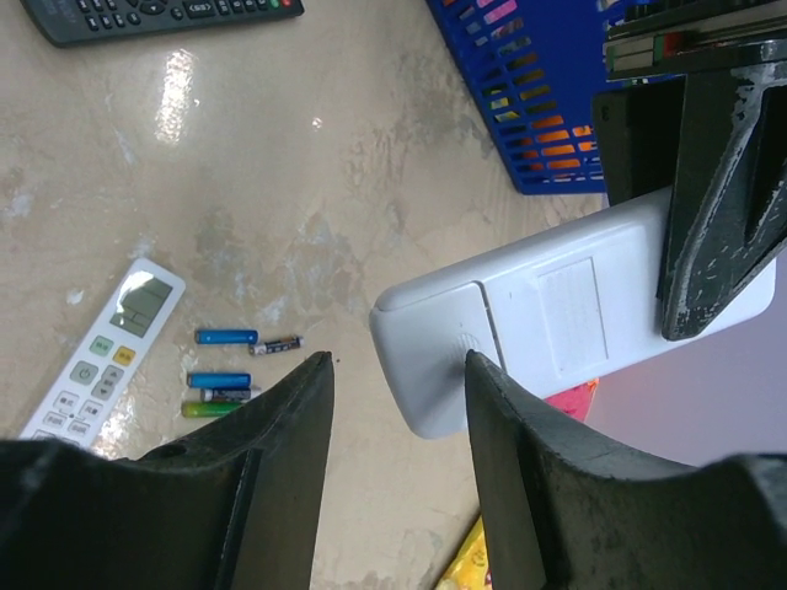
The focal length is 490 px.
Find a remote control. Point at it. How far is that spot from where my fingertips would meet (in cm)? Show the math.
Where the fingertips would meet: pixel (398, 360), depth: about 14.9 cm
Remote control: pixel (78, 405), depth: about 28.1 cm
Ahead = object depth - fingertip depth = 28.1 - 14.9 = 13.2 cm
Right of the fingertips: about -19.0 cm
Down from the fingertips: about 4.2 cm
Straight-line distance = sqrt(ahead^2 + right^2 + down^2) = sqrt(13.2^2 + (-19.0)^2 + 4.2^2) = 23.5 cm
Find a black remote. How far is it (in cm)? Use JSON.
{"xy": [69, 23], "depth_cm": 27.2}
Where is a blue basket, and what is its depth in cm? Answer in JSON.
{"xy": [529, 55], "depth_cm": 43.4}
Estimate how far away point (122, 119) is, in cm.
31.1
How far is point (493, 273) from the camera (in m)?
0.14
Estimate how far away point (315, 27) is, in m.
0.40
